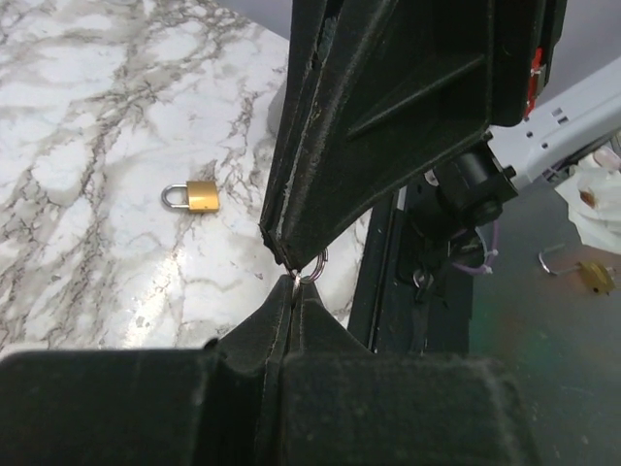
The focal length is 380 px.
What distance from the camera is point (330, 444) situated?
30 mm

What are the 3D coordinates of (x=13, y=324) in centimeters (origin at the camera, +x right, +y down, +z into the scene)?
(-24.0, 7.0, 30.1)

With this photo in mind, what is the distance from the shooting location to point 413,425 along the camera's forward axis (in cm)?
3.0

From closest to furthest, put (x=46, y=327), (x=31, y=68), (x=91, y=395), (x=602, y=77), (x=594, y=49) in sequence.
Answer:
(x=91, y=395)
(x=46, y=327)
(x=602, y=77)
(x=31, y=68)
(x=594, y=49)

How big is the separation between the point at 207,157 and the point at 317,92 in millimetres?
381

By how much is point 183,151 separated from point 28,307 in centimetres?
22.1

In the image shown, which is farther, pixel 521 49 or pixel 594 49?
pixel 594 49

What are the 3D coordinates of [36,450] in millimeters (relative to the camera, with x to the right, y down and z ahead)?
(-22, 17, 29)

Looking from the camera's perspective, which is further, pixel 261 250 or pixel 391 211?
pixel 391 211

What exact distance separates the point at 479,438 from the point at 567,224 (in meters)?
0.773

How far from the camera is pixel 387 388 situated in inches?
1.27

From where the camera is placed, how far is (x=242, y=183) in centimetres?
45.0

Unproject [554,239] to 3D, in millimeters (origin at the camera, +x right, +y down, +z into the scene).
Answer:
(404, 3, 630)

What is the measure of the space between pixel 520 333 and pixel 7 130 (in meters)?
0.638

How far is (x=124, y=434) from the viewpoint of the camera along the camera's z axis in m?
0.030

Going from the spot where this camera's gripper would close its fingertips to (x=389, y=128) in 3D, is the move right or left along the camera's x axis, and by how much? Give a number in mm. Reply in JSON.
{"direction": "right", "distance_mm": 28}

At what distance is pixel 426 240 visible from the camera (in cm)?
49.9

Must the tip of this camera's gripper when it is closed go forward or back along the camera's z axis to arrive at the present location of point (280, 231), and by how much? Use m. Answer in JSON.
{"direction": "back", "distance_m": 0.051}

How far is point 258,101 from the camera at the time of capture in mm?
526

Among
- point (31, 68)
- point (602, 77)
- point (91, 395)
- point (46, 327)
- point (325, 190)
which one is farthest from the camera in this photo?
point (31, 68)

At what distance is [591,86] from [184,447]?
17.72 inches

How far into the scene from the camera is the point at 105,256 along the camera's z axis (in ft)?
1.154

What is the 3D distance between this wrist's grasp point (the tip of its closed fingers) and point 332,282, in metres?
0.287

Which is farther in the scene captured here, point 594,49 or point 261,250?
point 594,49

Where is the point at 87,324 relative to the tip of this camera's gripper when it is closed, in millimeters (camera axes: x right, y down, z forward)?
(-185, 55, 171)

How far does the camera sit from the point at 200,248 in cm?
39.2

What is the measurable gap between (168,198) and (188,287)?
0.338ft
